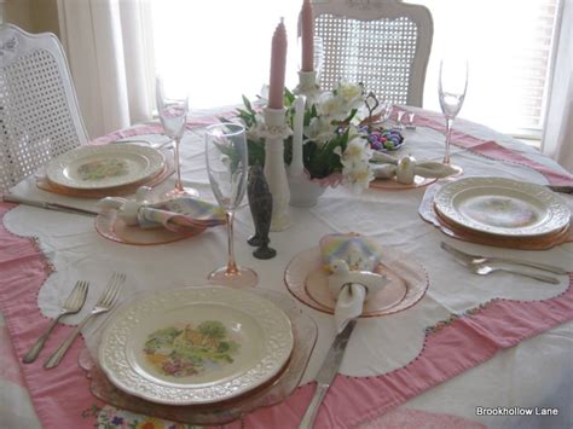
Comparing the pink glass charger plate at <221, 407> and the wine glass at <229, 191>, the more distant object is the wine glass.
The span of the pink glass charger plate at <221, 407> along its longest direction is 0.9 ft.
In camera coordinates, the fork at <499, 260> has a depth of 5.0 ft.
Tip to tip, the wine glass at <229, 191> measures about 0.7 ft.
